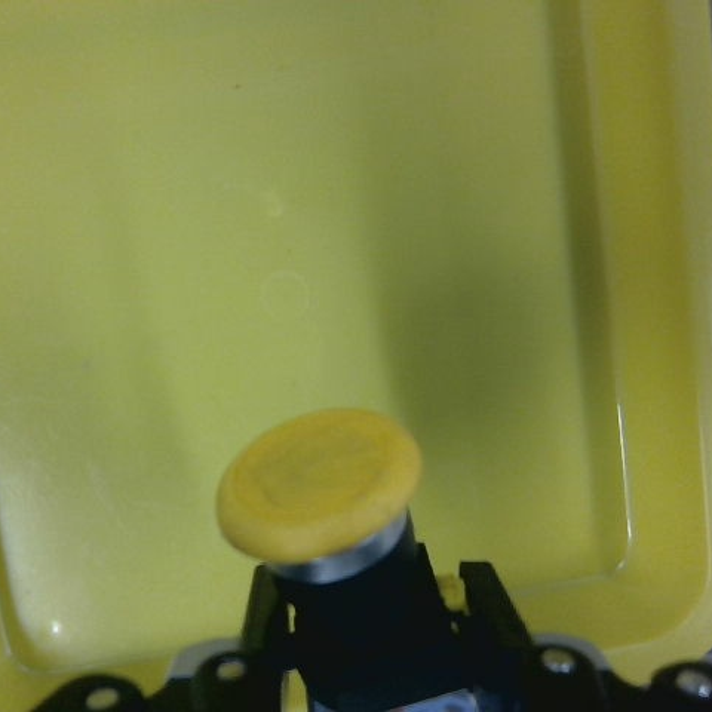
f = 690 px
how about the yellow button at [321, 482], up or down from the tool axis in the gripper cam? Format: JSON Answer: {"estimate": "up"}
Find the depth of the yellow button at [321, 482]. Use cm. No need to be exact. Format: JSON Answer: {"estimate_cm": 14}
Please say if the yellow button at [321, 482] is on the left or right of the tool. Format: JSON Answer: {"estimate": "left"}
